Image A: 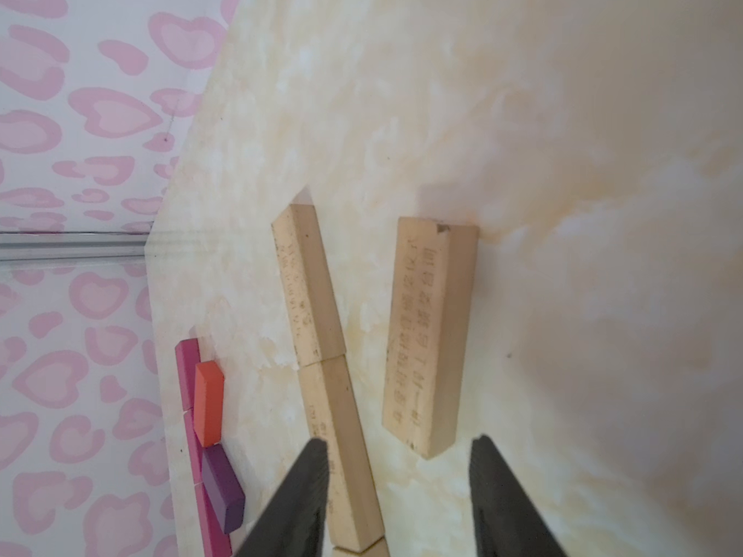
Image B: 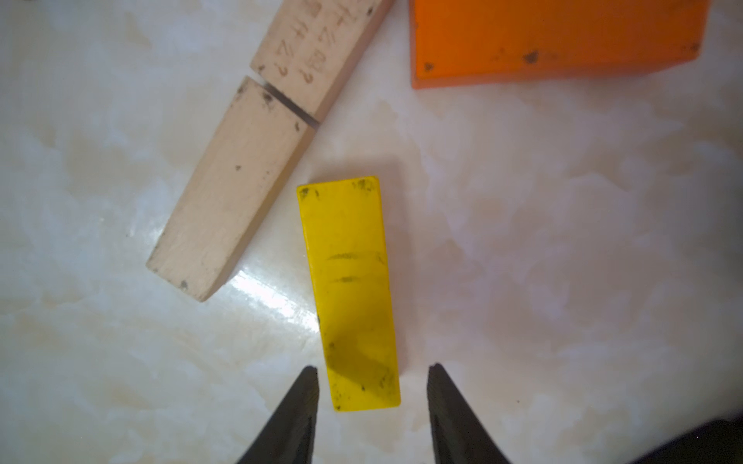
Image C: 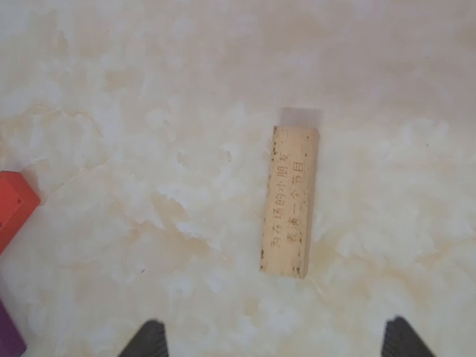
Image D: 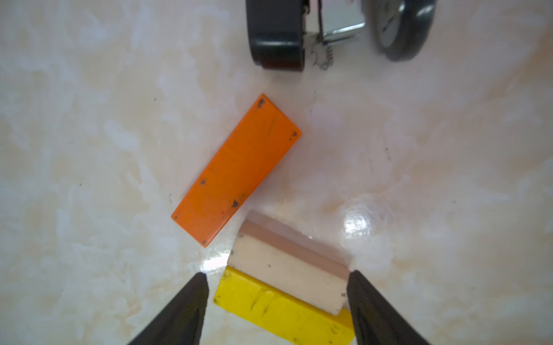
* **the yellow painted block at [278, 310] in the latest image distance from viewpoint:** 12.1 cm
